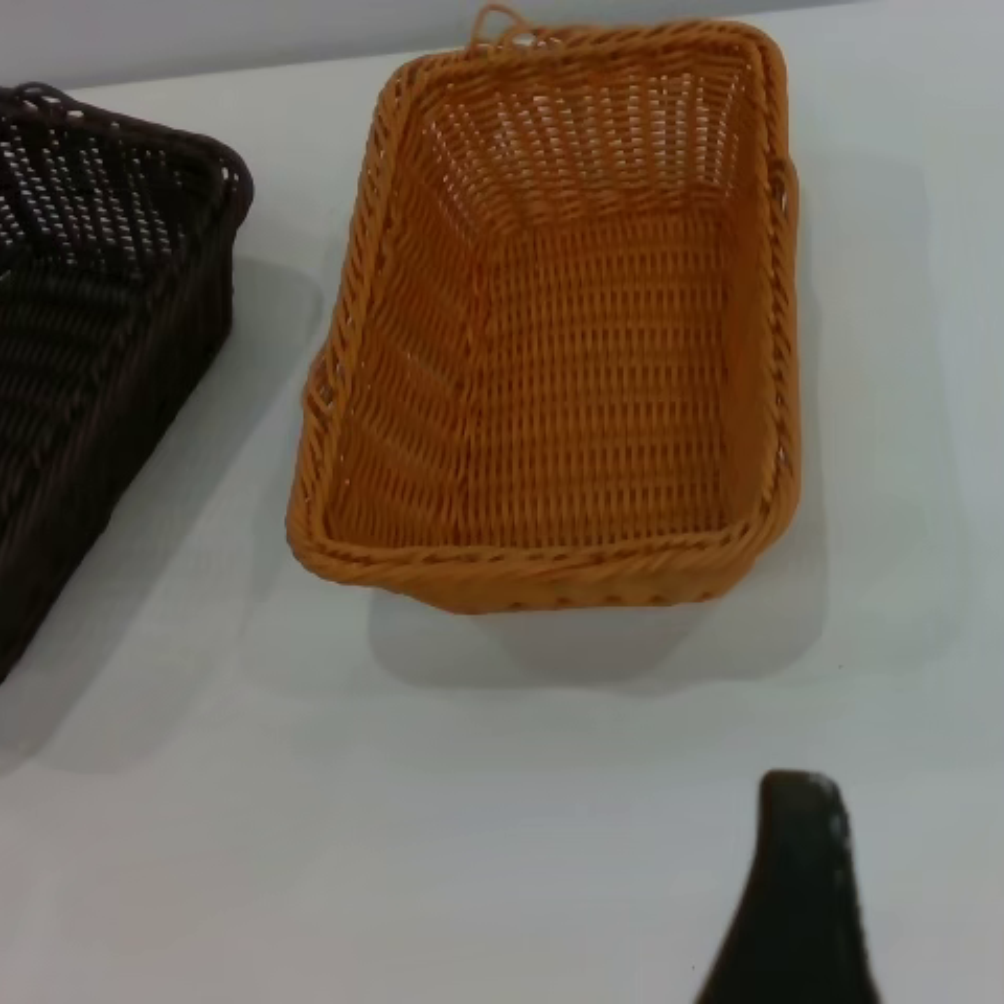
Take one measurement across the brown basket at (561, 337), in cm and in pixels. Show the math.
True size ≈ 18.8 cm
Opposite edges: (333, 315), (795, 315)
Size in the image = 795 - 333 = 462 px
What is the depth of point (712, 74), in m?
0.572
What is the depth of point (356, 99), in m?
0.706
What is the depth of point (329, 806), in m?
0.499
